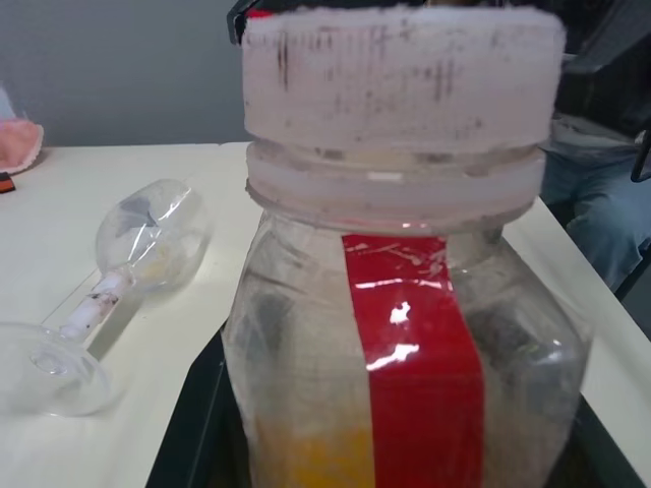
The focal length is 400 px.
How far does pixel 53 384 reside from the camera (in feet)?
0.670

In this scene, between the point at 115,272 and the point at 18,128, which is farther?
the point at 18,128

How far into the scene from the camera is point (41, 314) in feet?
0.953

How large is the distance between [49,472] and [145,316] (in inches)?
4.29

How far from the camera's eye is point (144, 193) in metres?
0.302

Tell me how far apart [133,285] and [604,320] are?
320mm

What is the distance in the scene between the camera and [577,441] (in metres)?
0.061

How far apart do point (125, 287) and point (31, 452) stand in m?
0.101

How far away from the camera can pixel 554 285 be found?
29.9 centimetres

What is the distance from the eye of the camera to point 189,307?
28.7 centimetres

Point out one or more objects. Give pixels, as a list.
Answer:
- clear stemmed wine glass [112,280]

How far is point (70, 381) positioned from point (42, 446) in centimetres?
3.4

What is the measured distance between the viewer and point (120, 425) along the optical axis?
0.208 m

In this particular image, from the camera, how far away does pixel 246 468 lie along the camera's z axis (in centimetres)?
6.3

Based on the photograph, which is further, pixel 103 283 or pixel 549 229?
pixel 549 229

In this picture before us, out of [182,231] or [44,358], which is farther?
[182,231]

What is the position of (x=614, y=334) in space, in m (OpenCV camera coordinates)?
(0.187, 0.057, 0.253)

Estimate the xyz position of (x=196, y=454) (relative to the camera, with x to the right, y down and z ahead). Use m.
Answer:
(-0.017, 0.029, 0.054)
